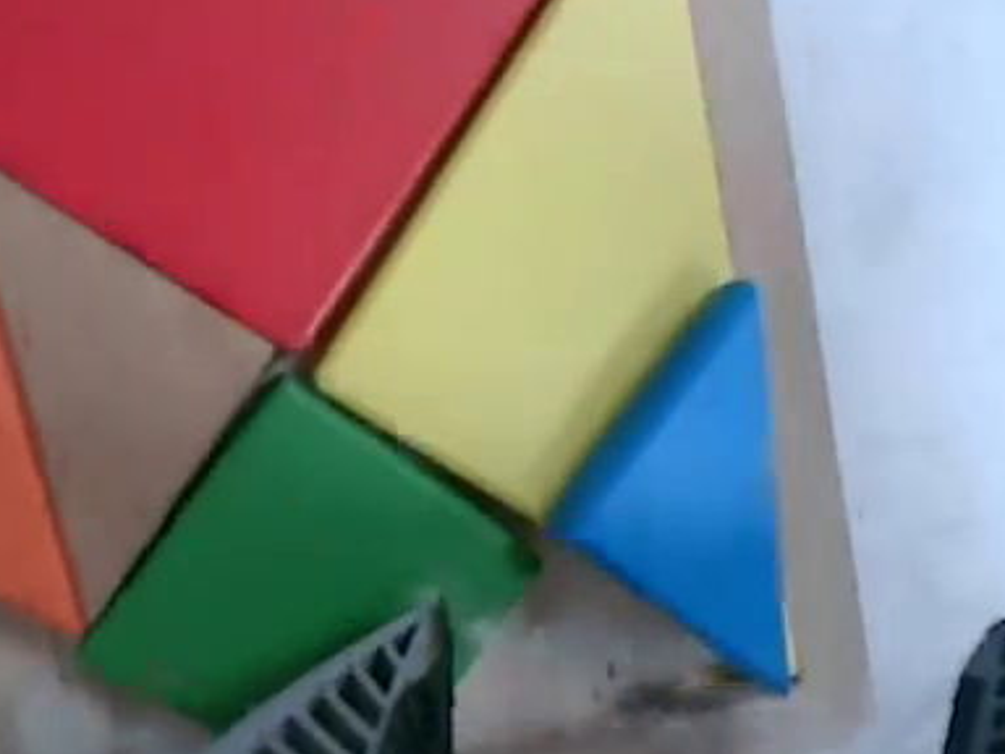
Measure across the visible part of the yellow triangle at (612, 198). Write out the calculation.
Physical span ≈ 3.4 cm
Endpoints: (479, 112), (734, 277)
Span in pixels = √((734 - 479)² + (277 - 112)²) = 304 px
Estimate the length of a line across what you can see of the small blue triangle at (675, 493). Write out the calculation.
Physical span ≈ 2.5 cm
Endpoints: (558, 503), (778, 485)
Span in pixels = √((778 - 558)² + (503 - 485)²) = 221 px
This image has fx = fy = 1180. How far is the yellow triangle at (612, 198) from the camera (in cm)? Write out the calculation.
Distance from the camera = focal length · physical span / span in pixels = 1180 · 3.4 / 304 = 13.2 cm
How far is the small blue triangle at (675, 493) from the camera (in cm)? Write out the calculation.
Distance from the camera = focal length · physical span / span in pixels = 1180 · 2.5 / 221 = 13.3 cm
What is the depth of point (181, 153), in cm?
11.8
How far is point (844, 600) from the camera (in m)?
0.146
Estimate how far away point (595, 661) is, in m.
0.142
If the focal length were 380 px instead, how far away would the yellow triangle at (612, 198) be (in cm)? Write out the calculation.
Distance from the camera = focal length · physical span / span in pixels = 380 · 3.4 / 304 = 4.2 cm
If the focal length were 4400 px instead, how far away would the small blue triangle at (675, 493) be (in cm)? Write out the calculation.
Distance from the camera = focal length · physical span / span in pixels = 4400 · 2.5 / 221 = 49.8 cm
